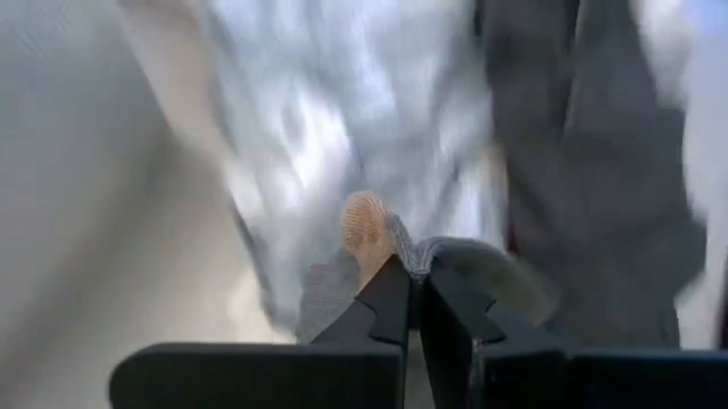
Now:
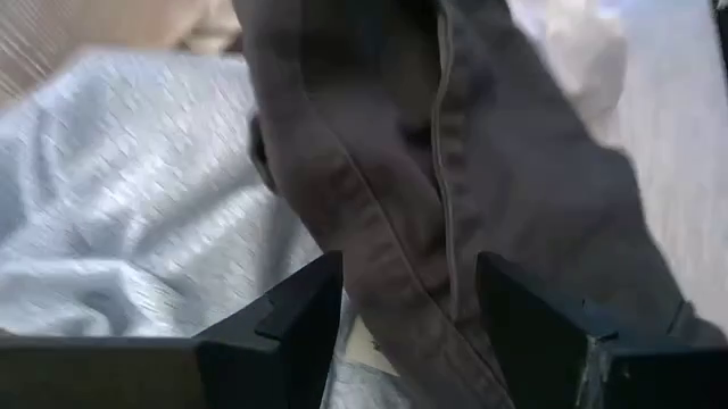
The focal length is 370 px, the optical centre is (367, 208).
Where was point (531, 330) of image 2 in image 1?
on the gripper
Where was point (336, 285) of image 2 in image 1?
on the gripper
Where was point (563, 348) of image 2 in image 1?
on the gripper
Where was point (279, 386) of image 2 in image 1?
on the gripper
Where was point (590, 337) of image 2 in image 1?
on the gripper
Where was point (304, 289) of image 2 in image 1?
on the gripper
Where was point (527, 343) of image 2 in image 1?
on the gripper
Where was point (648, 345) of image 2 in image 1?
on the gripper
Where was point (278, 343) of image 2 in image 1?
on the gripper
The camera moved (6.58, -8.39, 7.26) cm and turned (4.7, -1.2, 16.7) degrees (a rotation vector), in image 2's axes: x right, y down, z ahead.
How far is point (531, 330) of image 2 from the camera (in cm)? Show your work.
Same point in image 1: it moves with the camera, so can't triangulate
Depth by eye ≈ 7.4 cm
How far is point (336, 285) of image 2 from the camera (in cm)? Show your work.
Same point in image 1: it moves with the camera, so can't triangulate
Depth by eye ≈ 9.3 cm
